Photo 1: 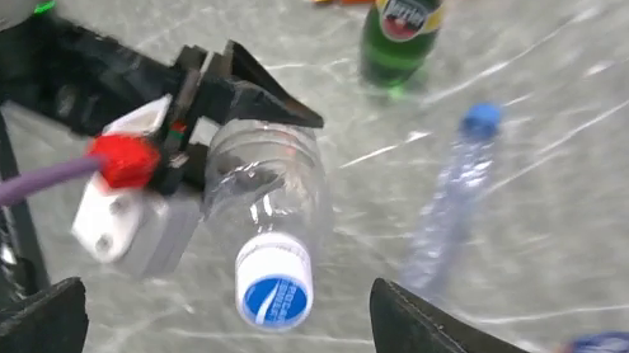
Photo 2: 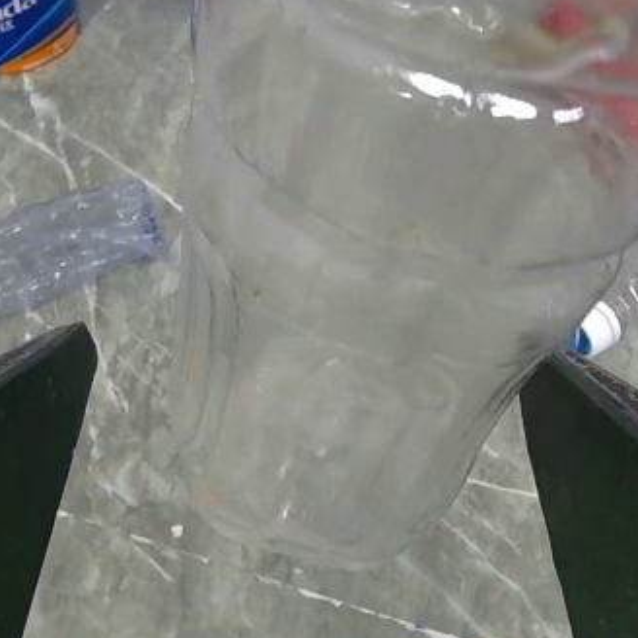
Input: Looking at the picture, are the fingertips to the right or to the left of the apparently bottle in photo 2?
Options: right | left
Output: right
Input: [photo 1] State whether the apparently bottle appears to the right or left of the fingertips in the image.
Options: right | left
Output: right
